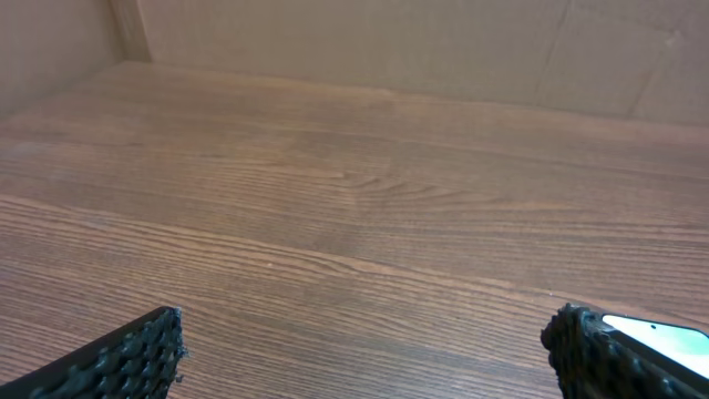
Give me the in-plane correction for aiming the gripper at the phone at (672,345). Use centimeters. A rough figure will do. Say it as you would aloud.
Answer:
Twenty-two centimetres to the right, thirteen centimetres down
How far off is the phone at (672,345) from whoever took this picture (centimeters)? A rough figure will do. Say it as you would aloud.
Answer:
Twenty-five centimetres
